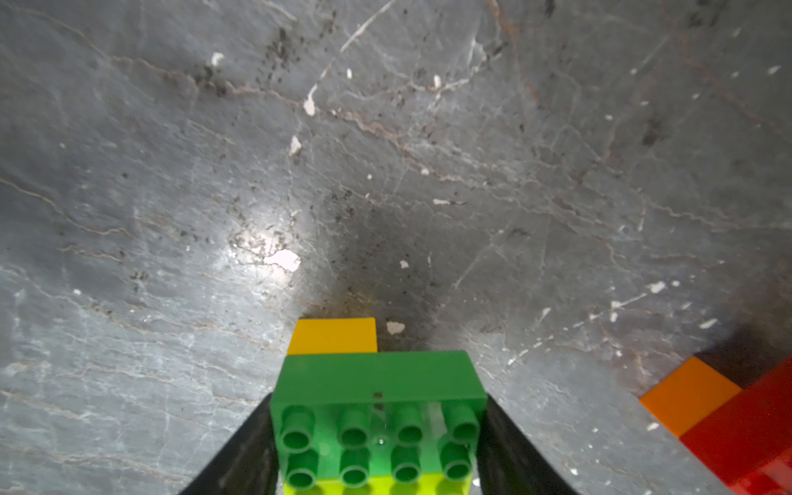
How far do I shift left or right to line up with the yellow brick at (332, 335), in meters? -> Left: 0.019 meters
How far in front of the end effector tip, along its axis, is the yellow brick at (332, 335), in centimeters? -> Around 1.5 centimeters
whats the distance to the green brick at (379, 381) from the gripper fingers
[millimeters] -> Around 8 millimeters
